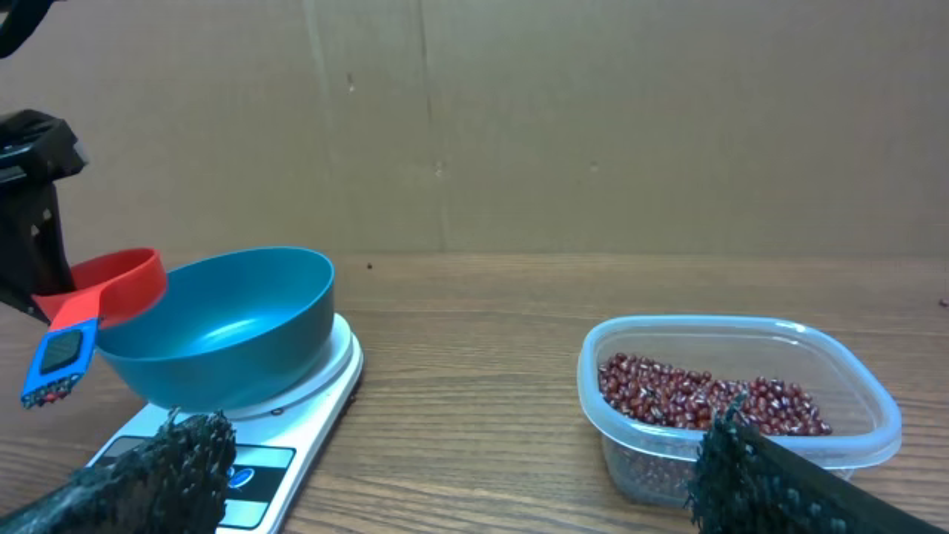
Q1. Does the light blue bowl at (205,328) lie within pixel columns 0 to width / 2?
A1. yes

Q2. If the white scale at (285,427) were pushed a little toward the right edge of the frame, would it get farther from the centre?
A2. no

Q3. If the image were flipped top to bottom before planning, on which side, right or left, would the white scale at (285,427) appear?
A3. left

